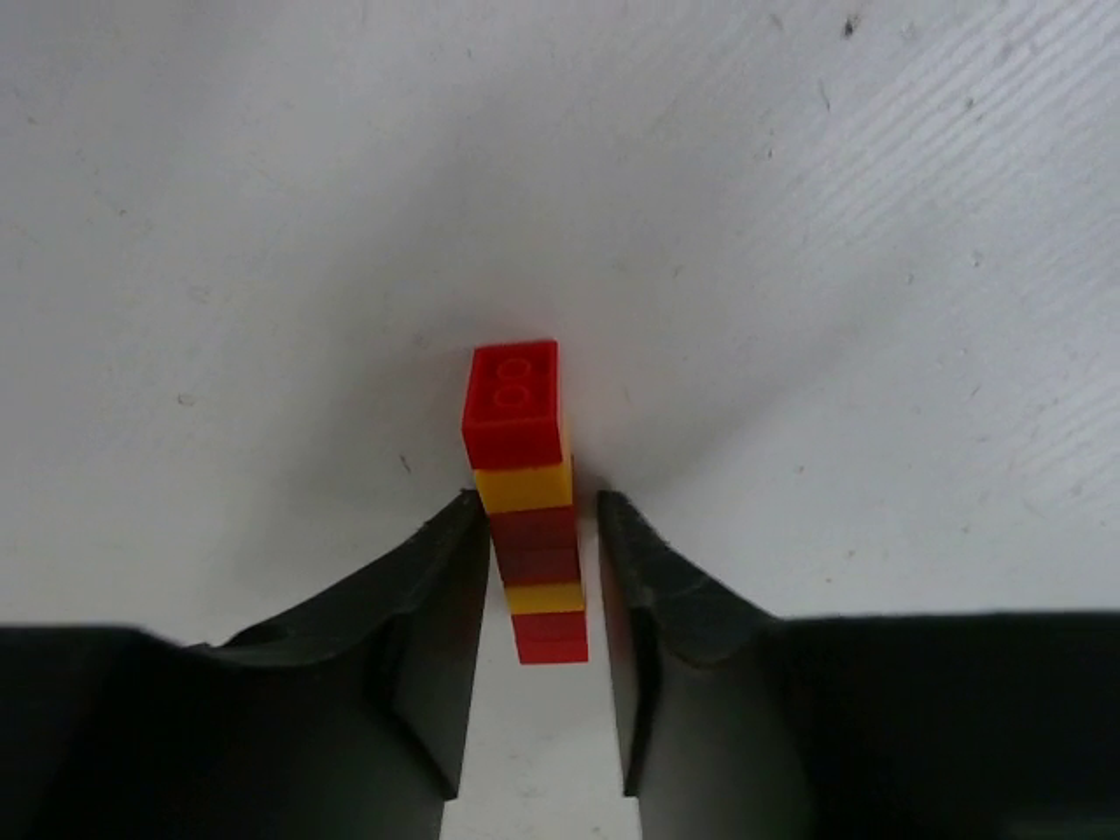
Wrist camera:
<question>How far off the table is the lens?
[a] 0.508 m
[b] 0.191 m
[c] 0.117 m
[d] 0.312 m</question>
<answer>c</answer>
